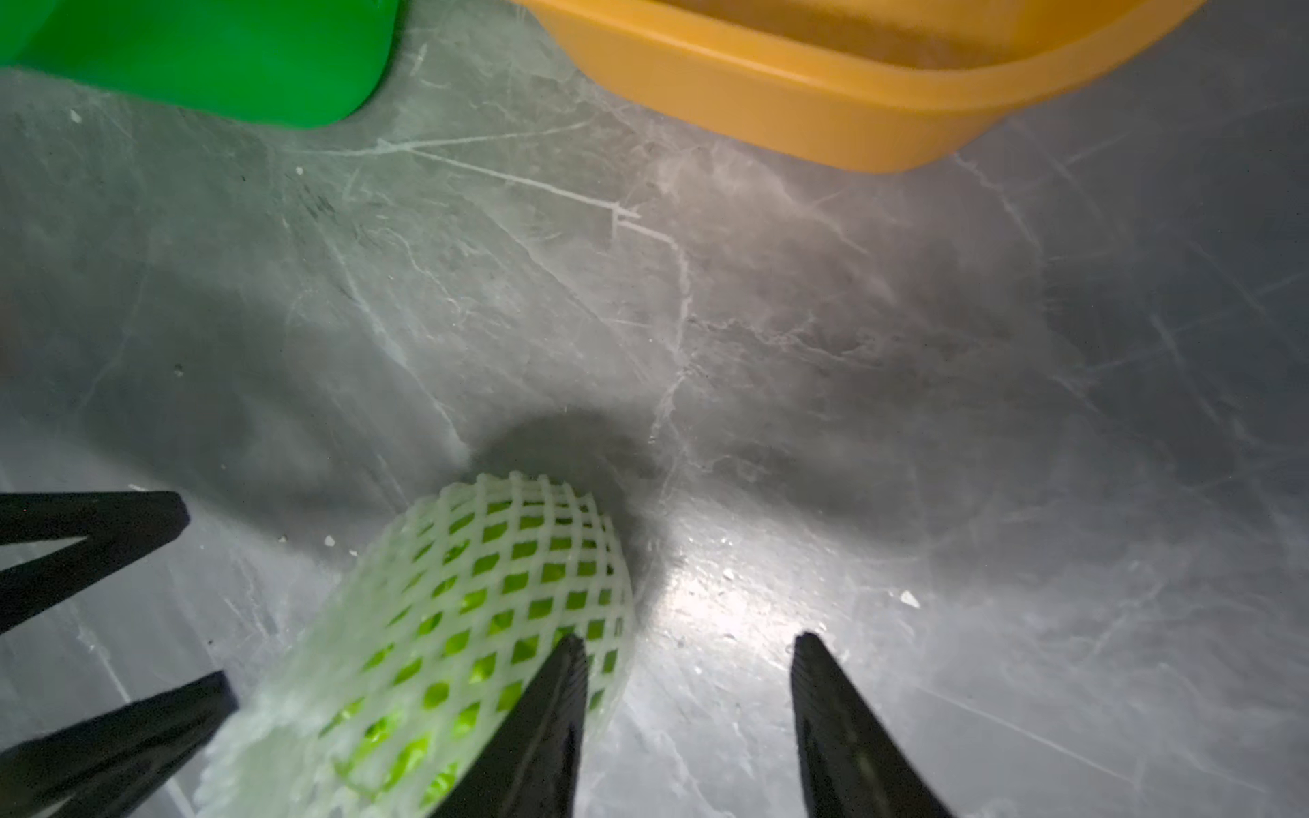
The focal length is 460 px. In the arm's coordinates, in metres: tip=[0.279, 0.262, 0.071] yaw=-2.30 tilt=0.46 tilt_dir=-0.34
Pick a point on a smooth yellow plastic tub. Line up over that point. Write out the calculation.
Smooth yellow plastic tub: pixel (847, 83)
Going straight down, the gripper lands at: (710, 552)
Offset right in the image ≈ 0.030 m
Offset up in the image ≈ 0.102 m
Image right, in the arm's axes = (cos(yaw), sin(yaw)) = (cos(-2.30), sin(-2.30)) = (-0.666, -0.746)
Image up, in the arm's axes = (-sin(yaw), cos(yaw)) = (0.746, -0.666)
Move = offset right * image right + offset up * image up = 0.030 * (-0.666, -0.746) + 0.102 * (0.746, -0.666) = (0.056, -0.090) m
New position = tip + move = (0.279, 0.262) + (0.056, -0.090) = (0.335, 0.172) m
Distance to move = sqrt(0.056^2 + (-0.090)^2) = 0.106 m
Lined up already (within 0.02 m)? 0.106 >= 0.02, so no
